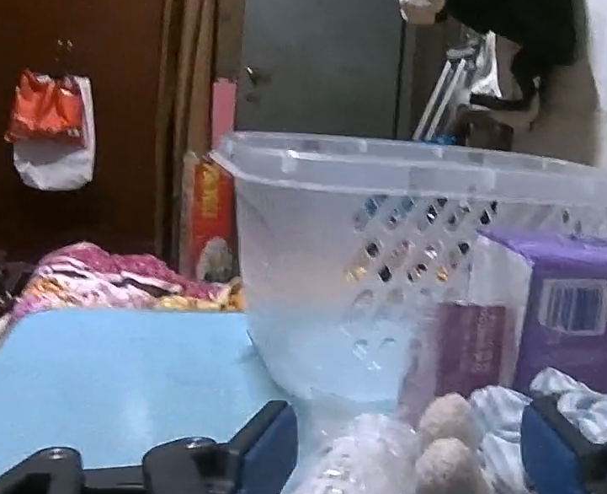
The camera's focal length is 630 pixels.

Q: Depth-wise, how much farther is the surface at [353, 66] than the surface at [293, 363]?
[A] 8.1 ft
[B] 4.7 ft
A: A
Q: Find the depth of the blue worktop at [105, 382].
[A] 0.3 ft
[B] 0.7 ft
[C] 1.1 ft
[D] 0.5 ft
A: C
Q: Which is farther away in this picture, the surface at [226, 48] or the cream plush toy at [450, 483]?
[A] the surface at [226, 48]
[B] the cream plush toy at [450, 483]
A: A
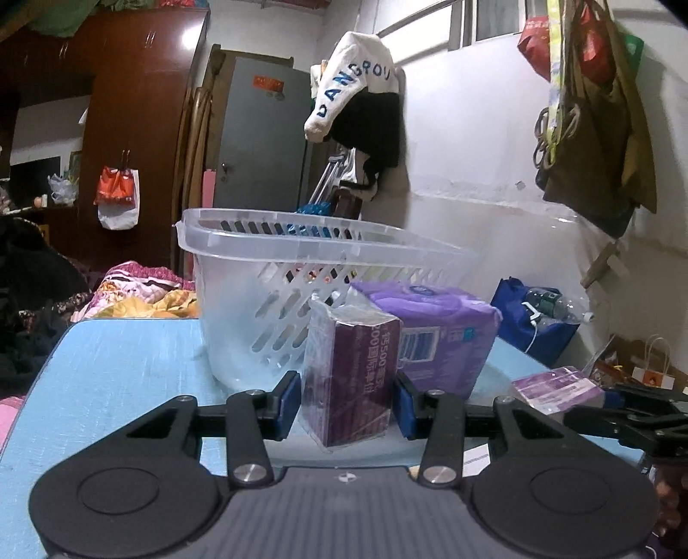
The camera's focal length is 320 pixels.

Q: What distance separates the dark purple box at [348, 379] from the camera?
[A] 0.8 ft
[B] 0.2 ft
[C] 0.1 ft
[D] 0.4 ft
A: D
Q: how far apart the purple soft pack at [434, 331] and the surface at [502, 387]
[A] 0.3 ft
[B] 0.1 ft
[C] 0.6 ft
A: C
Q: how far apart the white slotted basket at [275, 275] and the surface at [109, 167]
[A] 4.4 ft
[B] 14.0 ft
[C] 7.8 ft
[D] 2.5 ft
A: C
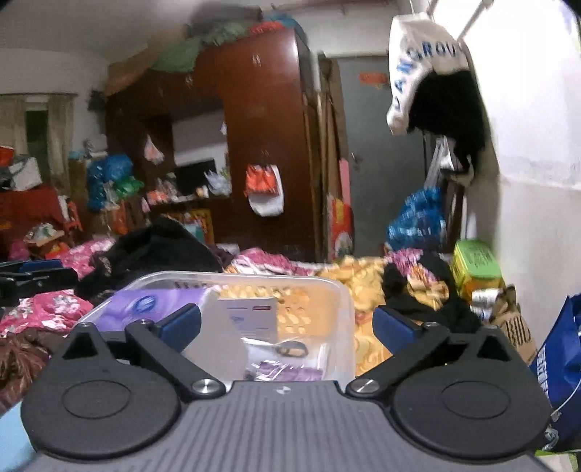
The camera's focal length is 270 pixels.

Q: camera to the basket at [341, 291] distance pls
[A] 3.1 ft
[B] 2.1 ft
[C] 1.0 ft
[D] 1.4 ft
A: C
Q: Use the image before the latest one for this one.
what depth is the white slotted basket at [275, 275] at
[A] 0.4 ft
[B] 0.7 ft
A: B
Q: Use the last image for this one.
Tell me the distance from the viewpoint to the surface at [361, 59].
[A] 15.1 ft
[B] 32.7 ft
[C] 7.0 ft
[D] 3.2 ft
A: C
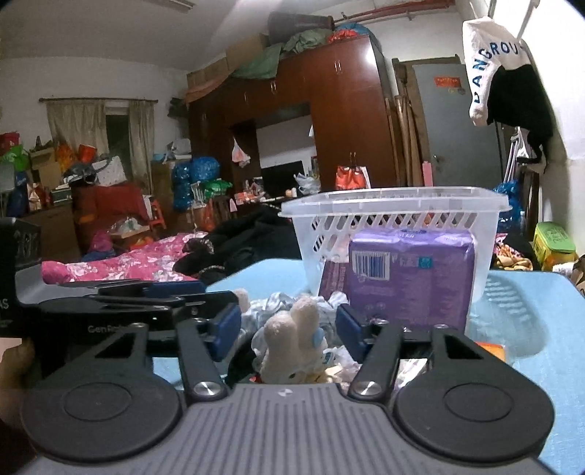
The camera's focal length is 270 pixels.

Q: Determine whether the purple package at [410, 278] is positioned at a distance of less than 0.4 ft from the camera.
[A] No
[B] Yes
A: A
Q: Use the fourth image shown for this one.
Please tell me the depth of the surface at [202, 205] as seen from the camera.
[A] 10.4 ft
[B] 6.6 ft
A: A
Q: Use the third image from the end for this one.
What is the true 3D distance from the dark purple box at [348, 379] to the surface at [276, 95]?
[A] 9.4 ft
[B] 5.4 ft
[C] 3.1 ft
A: A
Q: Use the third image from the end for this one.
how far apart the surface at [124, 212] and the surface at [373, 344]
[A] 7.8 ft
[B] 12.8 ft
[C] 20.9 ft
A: A
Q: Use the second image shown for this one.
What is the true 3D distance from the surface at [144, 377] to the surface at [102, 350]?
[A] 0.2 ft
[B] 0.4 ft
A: A
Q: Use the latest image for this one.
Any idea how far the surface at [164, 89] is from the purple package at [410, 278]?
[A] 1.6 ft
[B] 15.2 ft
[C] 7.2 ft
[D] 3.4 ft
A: B
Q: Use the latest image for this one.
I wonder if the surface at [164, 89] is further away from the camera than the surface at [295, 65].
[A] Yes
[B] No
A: A
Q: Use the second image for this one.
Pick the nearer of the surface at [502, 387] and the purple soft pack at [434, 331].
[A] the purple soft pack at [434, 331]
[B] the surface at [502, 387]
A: A
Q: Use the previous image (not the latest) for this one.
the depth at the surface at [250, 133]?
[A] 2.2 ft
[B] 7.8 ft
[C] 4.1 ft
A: B
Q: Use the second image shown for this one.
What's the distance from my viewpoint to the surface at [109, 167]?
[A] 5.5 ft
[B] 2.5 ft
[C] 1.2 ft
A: A
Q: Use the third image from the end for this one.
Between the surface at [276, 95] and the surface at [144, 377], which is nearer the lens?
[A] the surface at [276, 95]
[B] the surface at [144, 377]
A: B
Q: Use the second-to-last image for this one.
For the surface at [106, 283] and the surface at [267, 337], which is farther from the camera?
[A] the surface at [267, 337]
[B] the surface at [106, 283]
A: B
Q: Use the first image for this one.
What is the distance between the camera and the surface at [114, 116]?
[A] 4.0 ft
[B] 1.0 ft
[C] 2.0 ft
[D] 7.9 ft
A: D
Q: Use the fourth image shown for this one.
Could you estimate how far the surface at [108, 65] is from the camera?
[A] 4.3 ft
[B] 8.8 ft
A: B
